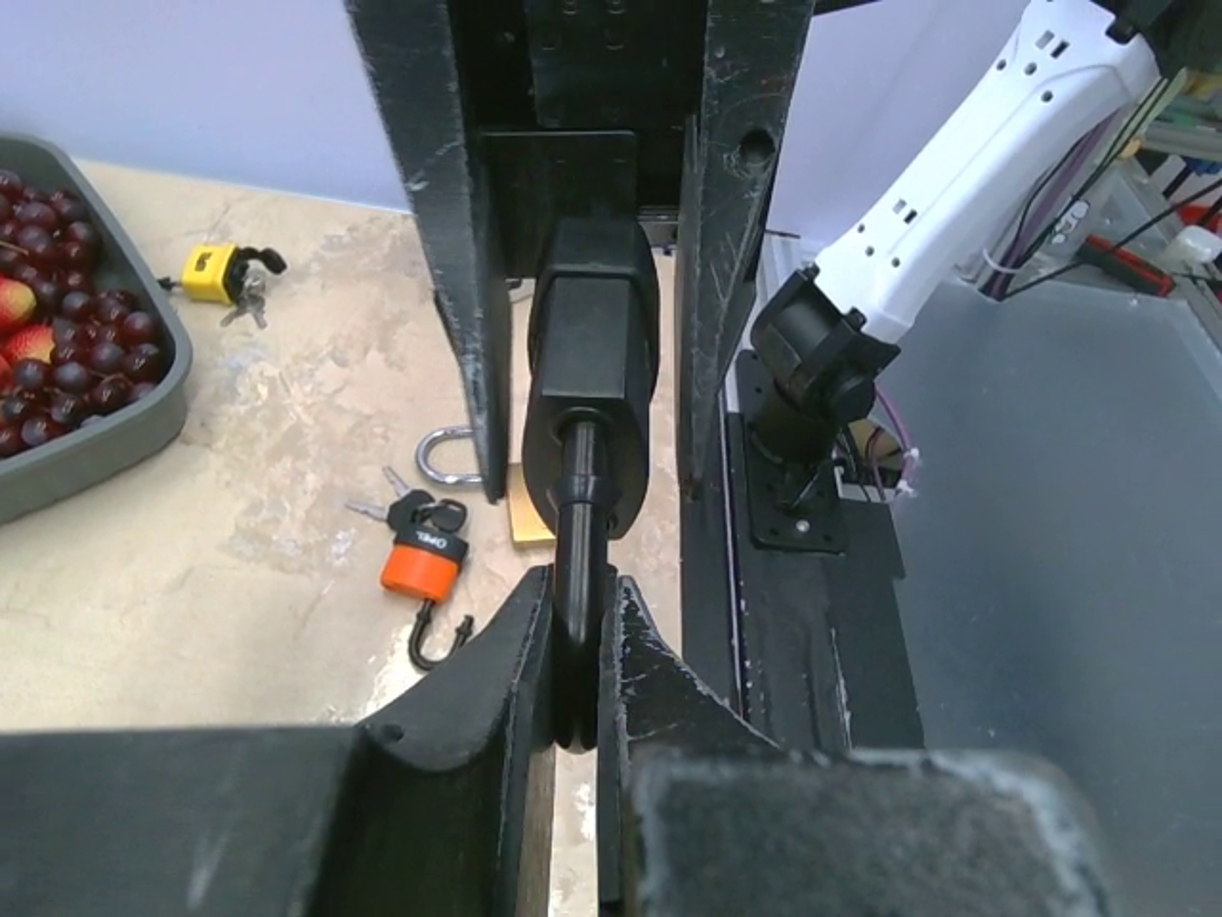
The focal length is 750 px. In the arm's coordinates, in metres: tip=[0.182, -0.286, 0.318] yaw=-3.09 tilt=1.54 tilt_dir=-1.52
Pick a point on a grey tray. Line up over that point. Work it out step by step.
Grey tray: at (73, 463)
Spot straight below the gripper: (582, 587)
Offset right in the picture ≈ -0.289 m
Offset up in the picture ≈ 0.209 m
Picture right, in the arm's axes = (cos(yaw), sin(yaw)) = (cos(-3.09), sin(-3.09)) = (-0.999, -0.052)
Picture up, in the arm's axes = (-sin(yaw), cos(yaw)) = (0.052, -0.999)
Move = offset right · picture right + offset up · picture up = -0.289 · (-0.999, -0.052) + 0.209 · (0.052, -0.999) = (0.300, -0.194) m
New position = tip + move = (0.182, -0.286) + (0.300, -0.194) = (0.482, -0.480) m
Length of the move = √(0.300² + (-0.194)²) = 0.357 m
Lined up already (within 0.02 m)? 0.357 ≥ 0.02, so no
